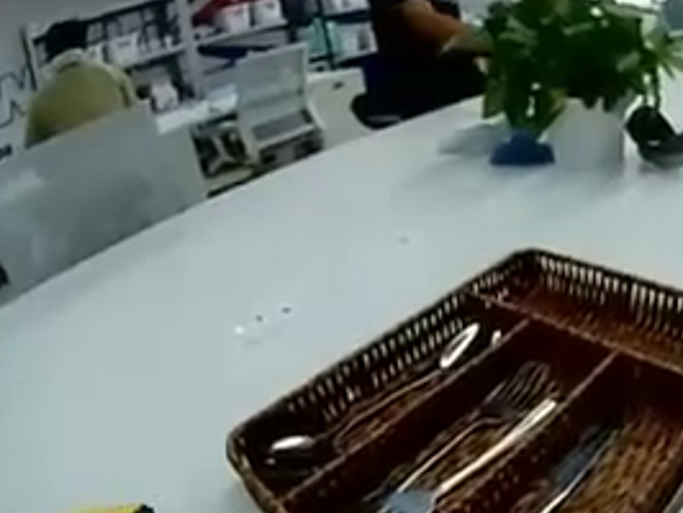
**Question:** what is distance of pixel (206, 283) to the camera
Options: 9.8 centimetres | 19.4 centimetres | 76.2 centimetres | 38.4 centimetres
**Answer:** 76.2 centimetres

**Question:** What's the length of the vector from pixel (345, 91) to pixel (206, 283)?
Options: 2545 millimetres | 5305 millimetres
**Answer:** 2545 millimetres

